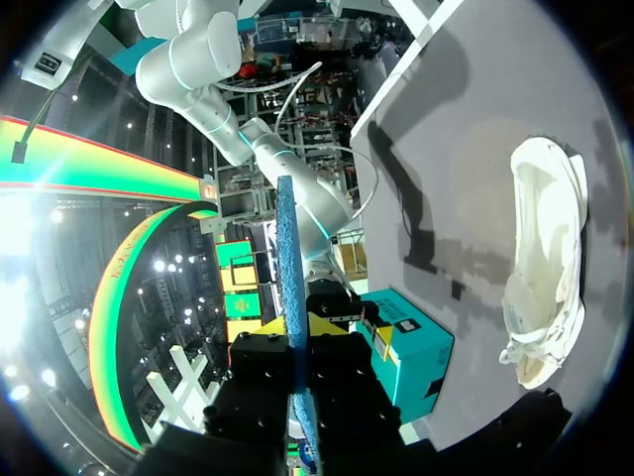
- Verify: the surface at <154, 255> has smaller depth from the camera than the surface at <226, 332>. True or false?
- true
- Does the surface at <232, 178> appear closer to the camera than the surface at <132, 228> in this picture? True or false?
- true
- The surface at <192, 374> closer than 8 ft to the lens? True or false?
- false
